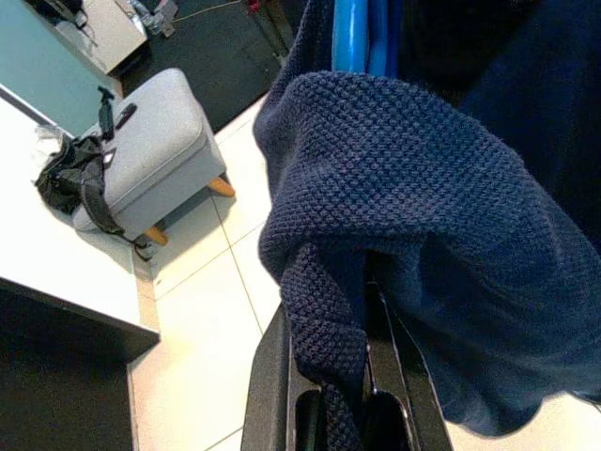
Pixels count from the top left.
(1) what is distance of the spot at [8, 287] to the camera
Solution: 903 mm.
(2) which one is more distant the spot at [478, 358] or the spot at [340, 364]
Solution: The spot at [478, 358].
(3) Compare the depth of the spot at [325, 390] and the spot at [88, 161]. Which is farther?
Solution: The spot at [88, 161].
